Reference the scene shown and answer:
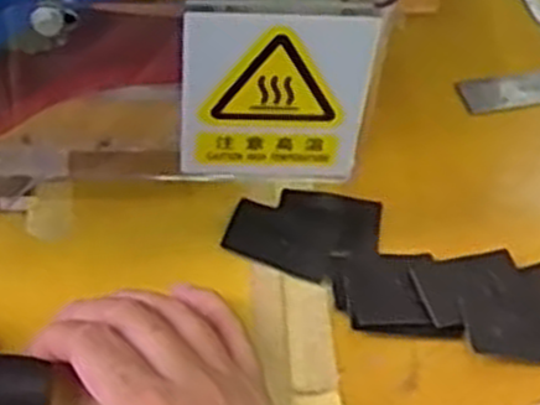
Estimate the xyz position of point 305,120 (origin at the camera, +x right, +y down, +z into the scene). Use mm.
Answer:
(16, -37, 440)

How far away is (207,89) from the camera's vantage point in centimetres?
41.8

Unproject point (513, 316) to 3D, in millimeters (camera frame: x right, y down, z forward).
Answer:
(119, 55, 498)

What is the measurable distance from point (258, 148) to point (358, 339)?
107 millimetres

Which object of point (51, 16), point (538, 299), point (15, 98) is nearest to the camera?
point (51, 16)

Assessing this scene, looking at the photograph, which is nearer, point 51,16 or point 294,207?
point 51,16

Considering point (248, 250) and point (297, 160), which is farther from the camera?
point (248, 250)

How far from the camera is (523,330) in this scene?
0.495 metres

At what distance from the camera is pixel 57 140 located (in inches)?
20.15

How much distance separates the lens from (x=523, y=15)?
0.642 m

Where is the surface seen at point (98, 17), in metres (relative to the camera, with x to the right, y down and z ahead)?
(-0.077, -0.082, 0.434)

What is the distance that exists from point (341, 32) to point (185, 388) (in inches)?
6.08

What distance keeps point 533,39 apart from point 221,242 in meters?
0.260

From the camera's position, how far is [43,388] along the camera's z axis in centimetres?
44.4

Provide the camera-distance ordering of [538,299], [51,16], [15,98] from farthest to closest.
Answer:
[538,299], [15,98], [51,16]

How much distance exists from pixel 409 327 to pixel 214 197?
121mm

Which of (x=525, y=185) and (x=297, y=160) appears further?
(x=525, y=185)

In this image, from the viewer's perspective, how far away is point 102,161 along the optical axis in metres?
0.519

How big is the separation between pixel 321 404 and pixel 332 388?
1.0cm

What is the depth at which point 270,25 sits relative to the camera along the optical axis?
393mm

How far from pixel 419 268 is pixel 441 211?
43 millimetres

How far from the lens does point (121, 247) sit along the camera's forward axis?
0.498 metres

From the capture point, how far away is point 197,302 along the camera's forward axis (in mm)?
467
